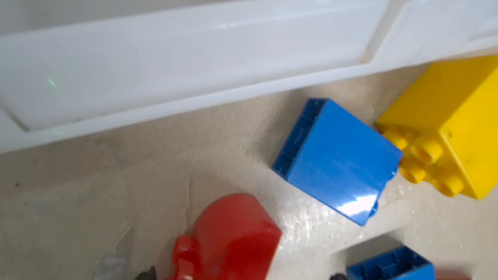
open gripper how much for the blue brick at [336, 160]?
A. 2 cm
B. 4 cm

B. 4 cm

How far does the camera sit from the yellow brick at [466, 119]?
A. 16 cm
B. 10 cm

B. 10 cm

